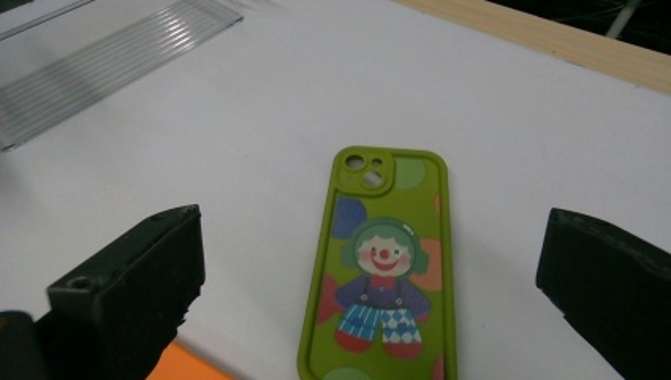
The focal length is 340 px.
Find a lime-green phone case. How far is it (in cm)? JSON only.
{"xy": [379, 325], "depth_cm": 17.2}
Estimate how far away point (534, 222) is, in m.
0.202
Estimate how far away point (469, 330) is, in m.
0.173
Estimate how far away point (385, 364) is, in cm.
16.2
